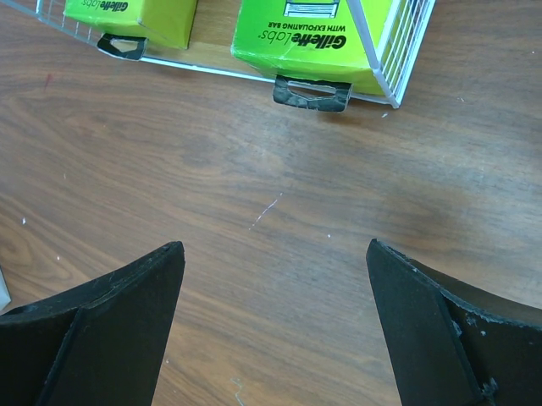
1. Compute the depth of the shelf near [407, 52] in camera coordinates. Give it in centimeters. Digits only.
21.2
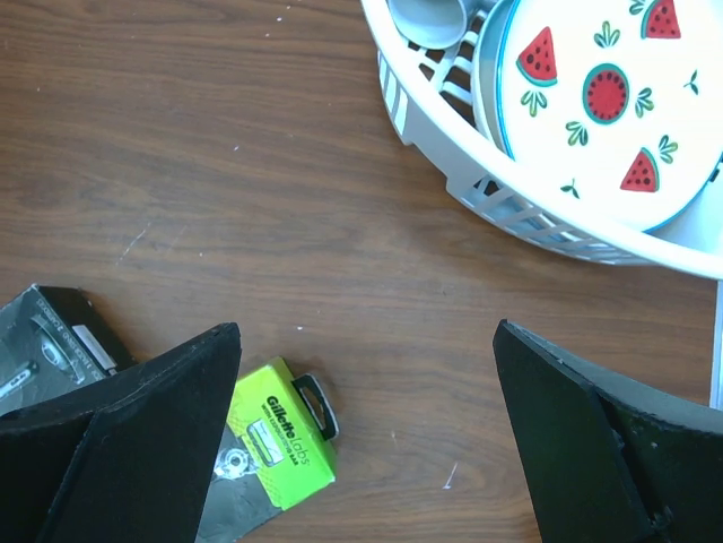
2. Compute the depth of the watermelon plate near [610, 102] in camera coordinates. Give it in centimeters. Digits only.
31.7
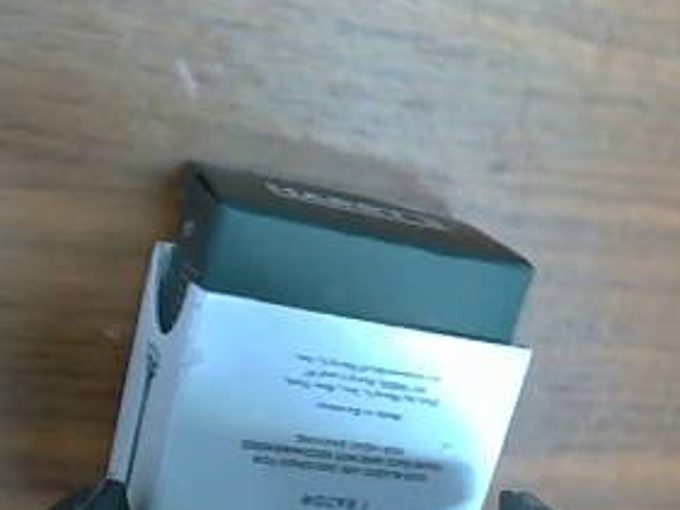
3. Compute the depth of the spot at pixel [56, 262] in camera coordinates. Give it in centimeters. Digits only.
16.3
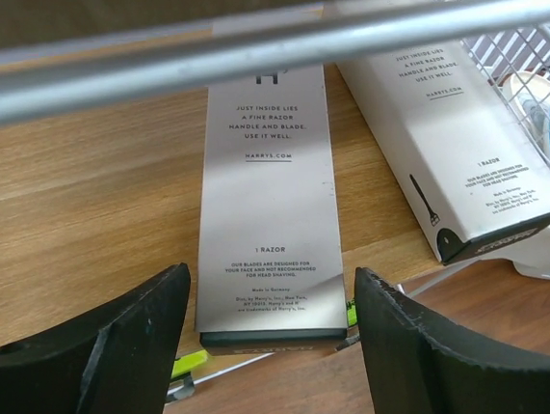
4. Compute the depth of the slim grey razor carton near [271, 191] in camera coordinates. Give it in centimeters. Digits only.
15.7
